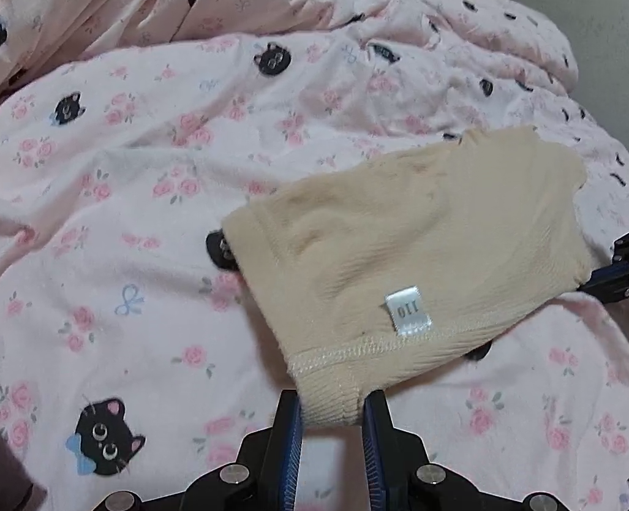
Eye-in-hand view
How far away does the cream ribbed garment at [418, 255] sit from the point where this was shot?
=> I'd estimate 18.8 centimeters.
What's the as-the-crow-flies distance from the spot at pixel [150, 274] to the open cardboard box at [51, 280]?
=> The camera can't see the open cardboard box from here.
